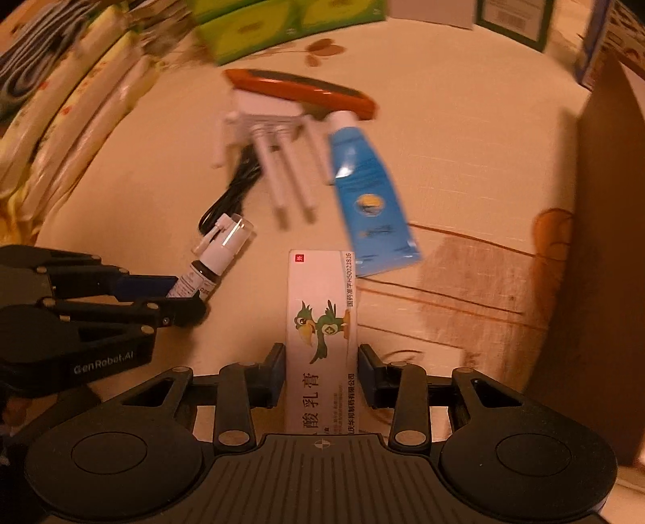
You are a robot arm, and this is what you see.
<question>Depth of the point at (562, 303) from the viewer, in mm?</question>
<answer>158mm</answer>
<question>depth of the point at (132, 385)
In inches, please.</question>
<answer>8.0in</answer>
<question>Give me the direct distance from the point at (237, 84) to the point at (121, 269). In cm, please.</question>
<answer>18.5cm</answer>
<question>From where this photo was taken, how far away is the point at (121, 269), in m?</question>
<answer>0.174m</answer>
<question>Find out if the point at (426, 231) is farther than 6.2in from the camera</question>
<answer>yes</answer>
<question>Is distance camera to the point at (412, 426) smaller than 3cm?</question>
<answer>no</answer>
